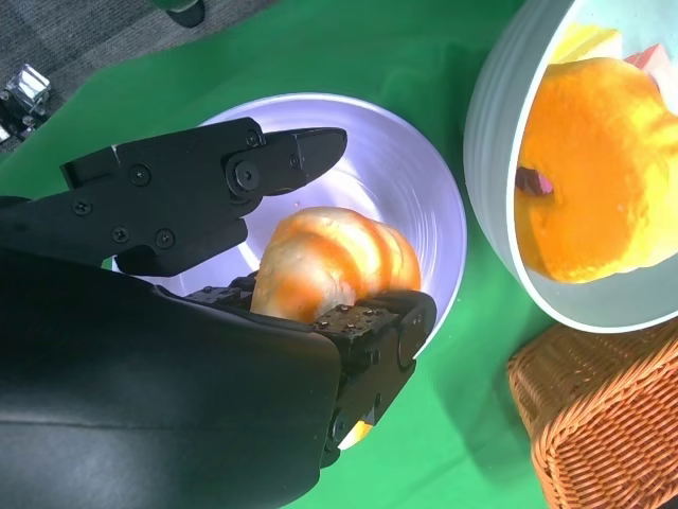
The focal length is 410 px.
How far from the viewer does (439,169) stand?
0.23 meters

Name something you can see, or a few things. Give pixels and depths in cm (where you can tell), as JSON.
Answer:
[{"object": "long orange bread", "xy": [593, 191], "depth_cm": 16.1}, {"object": "round orange-striped bread", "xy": [339, 260]}, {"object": "wicker basket", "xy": [604, 425], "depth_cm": 37.6}, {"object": "lilac plate", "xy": [403, 180], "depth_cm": 23.8}, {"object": "grey bowl", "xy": [498, 191], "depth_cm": 16.9}]

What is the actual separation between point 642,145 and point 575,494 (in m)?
0.33

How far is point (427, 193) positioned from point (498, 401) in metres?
0.22

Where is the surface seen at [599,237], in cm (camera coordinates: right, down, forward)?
(10.4, -0.7, 16.7)

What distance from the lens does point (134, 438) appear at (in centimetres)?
6.5

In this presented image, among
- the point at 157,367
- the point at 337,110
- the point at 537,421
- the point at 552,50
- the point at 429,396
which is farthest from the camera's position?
the point at 429,396

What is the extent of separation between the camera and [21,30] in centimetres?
64.7

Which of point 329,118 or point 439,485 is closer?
point 329,118

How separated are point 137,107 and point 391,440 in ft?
0.98

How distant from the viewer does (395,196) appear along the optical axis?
0.24 metres

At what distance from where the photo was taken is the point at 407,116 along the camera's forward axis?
232 mm

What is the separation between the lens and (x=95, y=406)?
2.42 inches

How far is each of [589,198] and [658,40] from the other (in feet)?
0.47

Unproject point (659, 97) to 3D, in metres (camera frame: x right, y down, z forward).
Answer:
(0.116, -0.057, 0.150)

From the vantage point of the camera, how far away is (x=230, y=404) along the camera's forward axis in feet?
0.25

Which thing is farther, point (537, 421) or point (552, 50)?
point (537, 421)

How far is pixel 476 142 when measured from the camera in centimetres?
18.6
